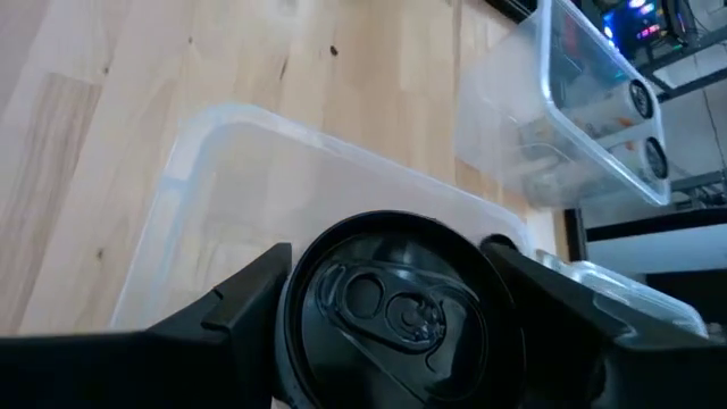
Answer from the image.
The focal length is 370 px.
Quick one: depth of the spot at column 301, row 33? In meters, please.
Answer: 0.401 m
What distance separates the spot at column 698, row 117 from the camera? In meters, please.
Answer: 3.248 m
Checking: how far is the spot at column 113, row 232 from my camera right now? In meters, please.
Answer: 0.266 m
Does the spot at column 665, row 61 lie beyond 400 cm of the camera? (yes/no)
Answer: No
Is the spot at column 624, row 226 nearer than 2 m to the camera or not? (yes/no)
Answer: Yes
